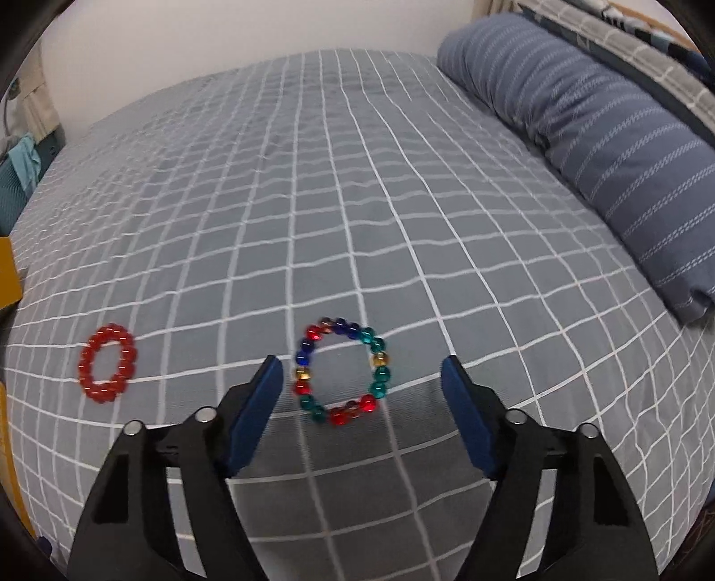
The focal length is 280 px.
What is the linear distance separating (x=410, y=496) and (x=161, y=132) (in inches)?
29.81

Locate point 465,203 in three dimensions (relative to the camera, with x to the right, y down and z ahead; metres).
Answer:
(0.107, -0.092, 0.268)

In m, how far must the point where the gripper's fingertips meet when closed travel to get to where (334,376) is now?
0.035

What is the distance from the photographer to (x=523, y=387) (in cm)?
14.7

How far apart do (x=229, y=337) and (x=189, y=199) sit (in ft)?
0.704

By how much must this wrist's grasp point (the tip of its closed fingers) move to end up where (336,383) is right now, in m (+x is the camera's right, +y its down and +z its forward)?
(-0.017, 0.017, 0.024)

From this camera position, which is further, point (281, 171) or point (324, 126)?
point (324, 126)

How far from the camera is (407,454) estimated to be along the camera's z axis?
12.9 cm

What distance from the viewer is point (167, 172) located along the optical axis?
1.034 ft

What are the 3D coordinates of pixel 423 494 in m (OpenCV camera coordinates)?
(0.032, 0.109, 0.116)

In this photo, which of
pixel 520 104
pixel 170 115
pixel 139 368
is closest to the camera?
pixel 139 368

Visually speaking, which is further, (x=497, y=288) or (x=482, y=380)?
(x=497, y=288)

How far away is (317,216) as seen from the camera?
249 millimetres

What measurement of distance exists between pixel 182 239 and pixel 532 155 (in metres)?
0.539

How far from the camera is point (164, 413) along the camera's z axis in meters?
0.131

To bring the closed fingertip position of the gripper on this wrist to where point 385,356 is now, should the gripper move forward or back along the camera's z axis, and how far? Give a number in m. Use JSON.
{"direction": "forward", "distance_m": 0.030}

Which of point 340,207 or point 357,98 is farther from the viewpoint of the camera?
point 357,98

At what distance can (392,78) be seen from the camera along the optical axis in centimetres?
53.7

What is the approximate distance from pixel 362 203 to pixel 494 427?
0.771ft

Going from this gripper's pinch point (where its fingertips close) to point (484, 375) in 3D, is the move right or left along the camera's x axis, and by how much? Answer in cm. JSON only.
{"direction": "right", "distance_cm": 7.3}

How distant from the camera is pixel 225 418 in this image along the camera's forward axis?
6.9 centimetres

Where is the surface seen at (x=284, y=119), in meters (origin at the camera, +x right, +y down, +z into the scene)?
(-0.142, -0.305, 0.408)

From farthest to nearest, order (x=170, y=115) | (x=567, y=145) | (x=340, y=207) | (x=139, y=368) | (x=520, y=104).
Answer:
(x=170, y=115)
(x=520, y=104)
(x=567, y=145)
(x=340, y=207)
(x=139, y=368)

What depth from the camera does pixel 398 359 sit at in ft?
0.531

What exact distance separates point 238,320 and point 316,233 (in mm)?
101

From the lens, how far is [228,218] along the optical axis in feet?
0.812

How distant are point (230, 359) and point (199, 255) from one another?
0.375 feet
